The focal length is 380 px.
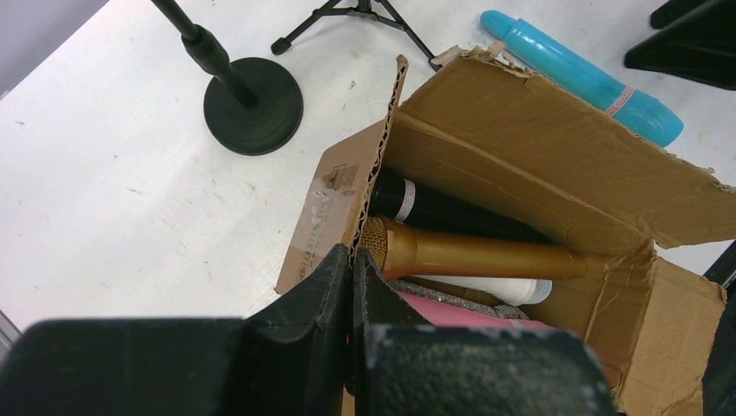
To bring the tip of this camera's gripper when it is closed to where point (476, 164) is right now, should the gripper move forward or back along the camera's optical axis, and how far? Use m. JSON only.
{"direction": "forward", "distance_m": 0.072}

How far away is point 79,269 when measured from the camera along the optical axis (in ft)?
1.351

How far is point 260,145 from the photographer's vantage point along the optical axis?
0.408 meters

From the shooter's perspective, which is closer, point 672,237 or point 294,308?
point 294,308

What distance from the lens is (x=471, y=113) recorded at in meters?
0.177

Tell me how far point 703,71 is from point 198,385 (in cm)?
36.5

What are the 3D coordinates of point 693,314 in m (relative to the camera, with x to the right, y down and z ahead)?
(0.246, 0.076, 0.278)

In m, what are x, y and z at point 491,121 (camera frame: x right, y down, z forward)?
(0.060, -0.044, 0.179)

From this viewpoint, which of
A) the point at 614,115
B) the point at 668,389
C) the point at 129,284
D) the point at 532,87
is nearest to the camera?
the point at 532,87

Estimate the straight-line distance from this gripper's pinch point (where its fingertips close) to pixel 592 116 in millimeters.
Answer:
119

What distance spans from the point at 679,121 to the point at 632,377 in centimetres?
26.9

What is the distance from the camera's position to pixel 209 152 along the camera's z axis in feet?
1.380

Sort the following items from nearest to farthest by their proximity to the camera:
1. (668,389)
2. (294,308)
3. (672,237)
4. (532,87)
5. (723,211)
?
(294,308) < (532,87) < (723,211) < (672,237) < (668,389)

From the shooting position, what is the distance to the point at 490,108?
170 millimetres

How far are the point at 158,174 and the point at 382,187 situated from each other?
29.0 cm

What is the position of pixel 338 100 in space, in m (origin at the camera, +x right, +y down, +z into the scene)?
(-0.031, -0.126, 0.424)

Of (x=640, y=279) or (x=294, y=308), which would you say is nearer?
(x=294, y=308)

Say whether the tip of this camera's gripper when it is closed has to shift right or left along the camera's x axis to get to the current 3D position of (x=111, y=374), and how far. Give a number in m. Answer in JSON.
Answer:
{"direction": "left", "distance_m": 0.016}

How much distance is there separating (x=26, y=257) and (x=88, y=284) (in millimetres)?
77

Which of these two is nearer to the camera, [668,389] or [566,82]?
[668,389]

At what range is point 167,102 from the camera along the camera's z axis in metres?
0.426

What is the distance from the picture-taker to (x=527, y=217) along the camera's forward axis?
290 mm

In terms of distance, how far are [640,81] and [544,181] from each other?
311 mm

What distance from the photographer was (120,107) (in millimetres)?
426

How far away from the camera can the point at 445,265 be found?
27.4 centimetres

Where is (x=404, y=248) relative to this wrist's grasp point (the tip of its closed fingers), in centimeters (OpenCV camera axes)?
(3.1, 0.7, 10.7)

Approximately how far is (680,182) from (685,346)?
0.163 meters
